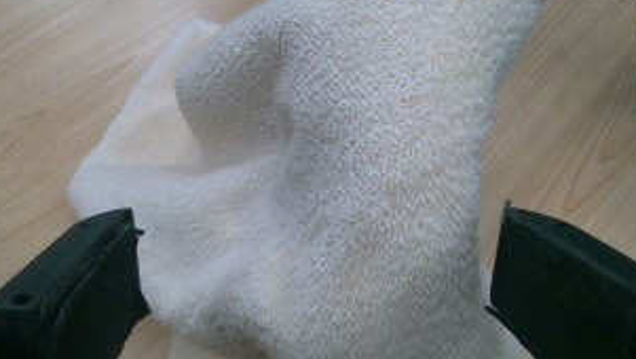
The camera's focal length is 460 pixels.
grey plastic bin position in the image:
Grey plastic bin not visible.
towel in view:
True.
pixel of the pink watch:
Not found.
